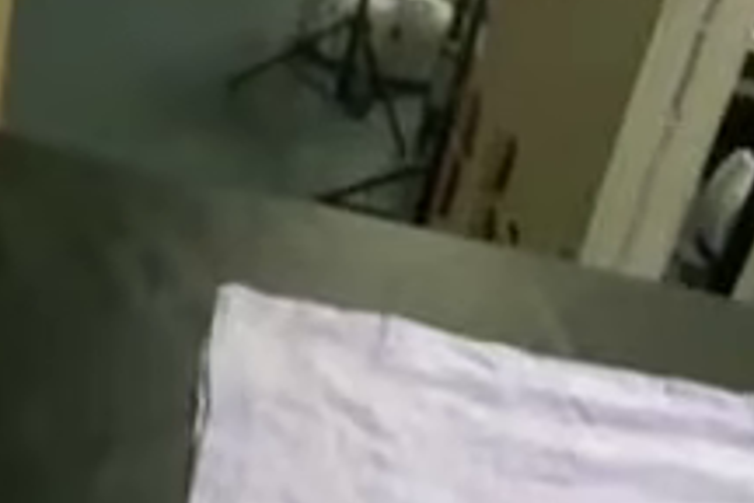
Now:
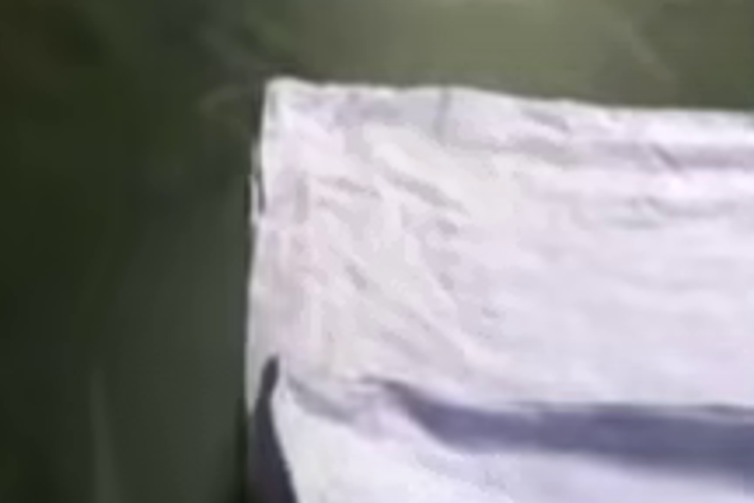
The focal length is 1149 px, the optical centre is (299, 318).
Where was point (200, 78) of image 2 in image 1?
[100, 306]
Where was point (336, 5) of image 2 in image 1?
[259, 237]
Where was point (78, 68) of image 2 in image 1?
out of view
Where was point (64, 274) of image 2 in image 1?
out of view
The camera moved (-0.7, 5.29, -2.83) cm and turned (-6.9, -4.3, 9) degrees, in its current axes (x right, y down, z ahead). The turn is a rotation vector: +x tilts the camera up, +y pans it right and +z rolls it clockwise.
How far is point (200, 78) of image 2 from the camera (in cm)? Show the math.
In image 1: (100, 306)
Lens distortion: small
With the camera's turn undone = (100, 306) rotated by (6.9, 4.3, -9) degrees = (176, 193)
Shift in y = 193 - 78 = 115 px
Pixels from centre = 193 - 318 = -125 px
Depth = (focal length · move down - pixels from centre · move ahead) / shift = (1149 · 5.29 - (-125) · (-2.83)) / 115 = (6078.21 - 353.75) / 115 = 5724.46 / 115 = 49.8 cm
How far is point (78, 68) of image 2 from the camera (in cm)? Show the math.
In image 1: out of view, so can't triangulate
Depth ≈ 49.6 cm
